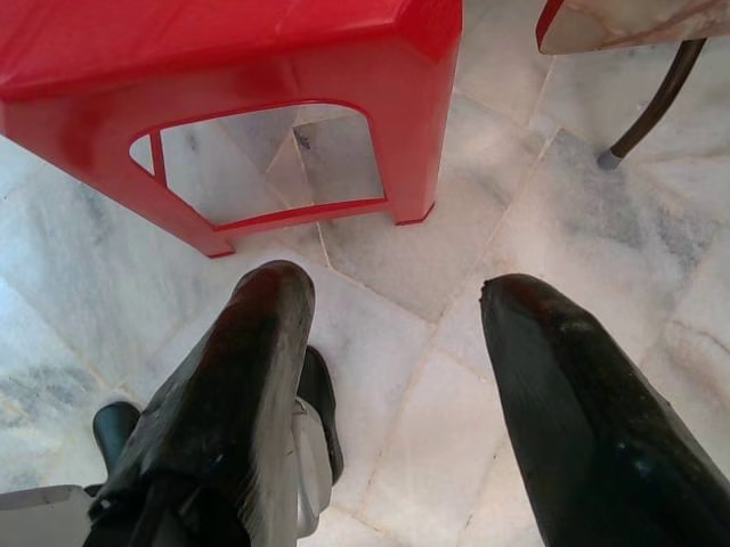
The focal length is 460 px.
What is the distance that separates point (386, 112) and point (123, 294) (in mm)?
531

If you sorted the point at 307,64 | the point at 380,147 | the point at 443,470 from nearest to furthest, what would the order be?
the point at 307,64 → the point at 380,147 → the point at 443,470

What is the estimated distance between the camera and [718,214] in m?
0.649

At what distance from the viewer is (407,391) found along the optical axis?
2.102 ft

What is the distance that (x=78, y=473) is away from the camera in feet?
2.125

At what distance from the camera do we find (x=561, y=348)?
0.225ft

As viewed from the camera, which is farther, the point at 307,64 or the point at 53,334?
the point at 53,334

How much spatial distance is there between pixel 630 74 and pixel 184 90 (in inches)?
26.05

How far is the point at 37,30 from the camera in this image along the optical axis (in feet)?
0.718

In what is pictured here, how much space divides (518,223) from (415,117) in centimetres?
40.2

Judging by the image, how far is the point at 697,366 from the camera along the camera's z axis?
648 millimetres

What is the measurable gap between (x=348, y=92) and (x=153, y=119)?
10.5 cm

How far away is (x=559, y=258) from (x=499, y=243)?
0.291 ft

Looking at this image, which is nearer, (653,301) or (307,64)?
(307,64)

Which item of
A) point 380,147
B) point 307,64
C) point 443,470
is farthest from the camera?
point 443,470

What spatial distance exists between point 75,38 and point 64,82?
0.021 metres

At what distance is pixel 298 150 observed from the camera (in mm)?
657

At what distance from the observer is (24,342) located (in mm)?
654

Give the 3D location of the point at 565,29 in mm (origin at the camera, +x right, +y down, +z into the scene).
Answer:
(157, -188, 354)

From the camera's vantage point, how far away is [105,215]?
65.7cm

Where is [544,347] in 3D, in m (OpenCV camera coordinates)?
(0.028, 0.012, 0.072)

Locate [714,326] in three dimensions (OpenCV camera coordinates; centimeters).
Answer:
(49.8, 7.9, 64.8)

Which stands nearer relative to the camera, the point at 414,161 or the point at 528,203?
the point at 414,161
